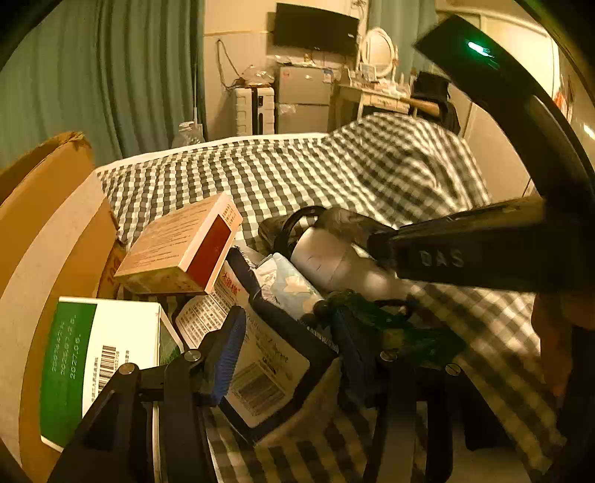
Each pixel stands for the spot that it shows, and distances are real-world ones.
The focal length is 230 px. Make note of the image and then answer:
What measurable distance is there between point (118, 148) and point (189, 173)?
1.672m

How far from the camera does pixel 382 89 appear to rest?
1342 millimetres

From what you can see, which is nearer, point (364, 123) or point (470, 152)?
point (470, 152)

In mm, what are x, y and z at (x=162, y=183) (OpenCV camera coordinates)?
(-187, -97, 284)

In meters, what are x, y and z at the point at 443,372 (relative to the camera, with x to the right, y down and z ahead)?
(0.056, 0.045, 0.060)

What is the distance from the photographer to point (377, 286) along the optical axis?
0.153 meters

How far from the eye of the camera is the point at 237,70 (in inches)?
50.16

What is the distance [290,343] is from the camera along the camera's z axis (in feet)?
0.335

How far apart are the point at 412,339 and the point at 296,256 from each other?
0.102m

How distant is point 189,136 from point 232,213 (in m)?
1.336

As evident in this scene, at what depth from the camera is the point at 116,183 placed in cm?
27.8

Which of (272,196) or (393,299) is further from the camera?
(272,196)

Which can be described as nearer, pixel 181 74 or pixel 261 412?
pixel 261 412

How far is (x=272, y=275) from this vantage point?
0.139 metres

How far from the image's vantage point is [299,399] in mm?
92

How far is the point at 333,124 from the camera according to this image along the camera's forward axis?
5.039 ft

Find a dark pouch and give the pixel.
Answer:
[298, 334]

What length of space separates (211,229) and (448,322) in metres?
0.182
